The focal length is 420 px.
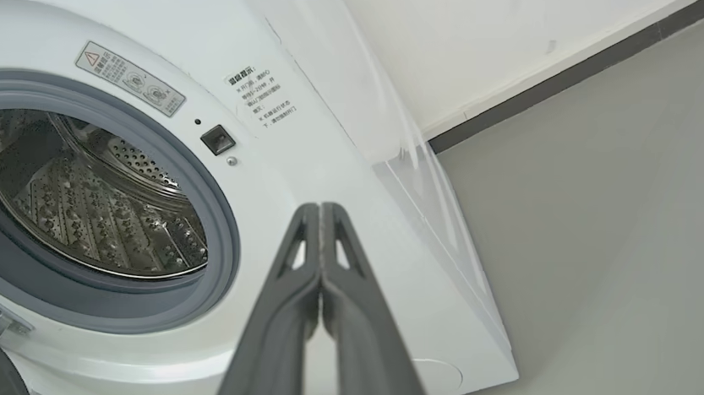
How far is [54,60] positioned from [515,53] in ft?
2.752

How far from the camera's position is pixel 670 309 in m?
0.529

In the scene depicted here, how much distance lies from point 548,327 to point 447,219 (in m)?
0.199

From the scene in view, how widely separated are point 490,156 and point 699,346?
0.518 m

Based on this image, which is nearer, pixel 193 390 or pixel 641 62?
pixel 193 390

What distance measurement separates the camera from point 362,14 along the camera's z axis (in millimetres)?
842

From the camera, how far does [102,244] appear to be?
71.9 centimetres

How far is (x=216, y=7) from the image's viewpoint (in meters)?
0.264

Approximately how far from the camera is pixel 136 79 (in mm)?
312

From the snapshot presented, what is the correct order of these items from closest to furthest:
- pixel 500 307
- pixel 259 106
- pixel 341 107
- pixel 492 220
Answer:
pixel 259 106 < pixel 341 107 < pixel 500 307 < pixel 492 220

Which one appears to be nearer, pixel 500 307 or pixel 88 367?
pixel 88 367

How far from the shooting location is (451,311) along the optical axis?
454mm

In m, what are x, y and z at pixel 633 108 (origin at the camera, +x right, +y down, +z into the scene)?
(0.512, -0.163, 0.792)

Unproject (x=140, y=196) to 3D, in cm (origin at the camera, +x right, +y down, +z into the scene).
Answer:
(-43.0, -0.3, 81.1)

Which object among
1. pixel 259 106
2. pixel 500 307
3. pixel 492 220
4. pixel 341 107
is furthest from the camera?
pixel 492 220

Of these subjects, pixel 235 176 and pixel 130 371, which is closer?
pixel 235 176

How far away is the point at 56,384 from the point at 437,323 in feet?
1.750

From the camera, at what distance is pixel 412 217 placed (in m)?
0.398

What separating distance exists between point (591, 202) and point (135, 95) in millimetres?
683

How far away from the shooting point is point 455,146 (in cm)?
102.1

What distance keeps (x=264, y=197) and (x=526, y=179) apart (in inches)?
23.67

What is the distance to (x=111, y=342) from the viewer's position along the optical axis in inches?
20.58

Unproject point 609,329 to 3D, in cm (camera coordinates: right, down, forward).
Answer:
(32.5, 16.7, 55.0)
